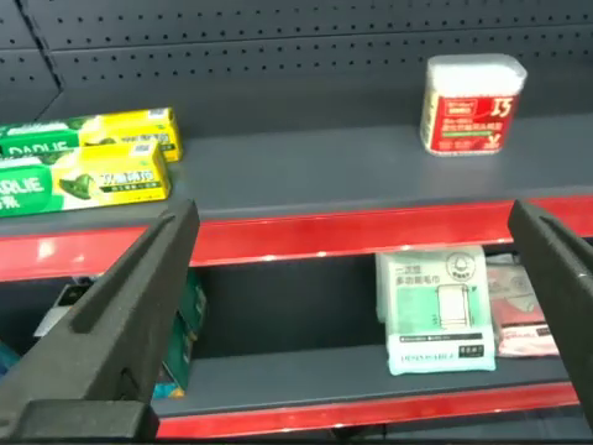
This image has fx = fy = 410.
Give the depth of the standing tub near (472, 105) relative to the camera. Maybe 36.3 centimeters.
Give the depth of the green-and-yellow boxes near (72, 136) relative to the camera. Maybe 41.1 centimeters.
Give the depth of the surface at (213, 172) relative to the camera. Maybe 41.0 centimeters.
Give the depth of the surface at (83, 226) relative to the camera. Maybe 37.3 centimeters.
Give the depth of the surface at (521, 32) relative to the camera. Maybe 55.2 centimeters.
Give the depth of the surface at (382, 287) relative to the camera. Maybe 67.2 centimeters.
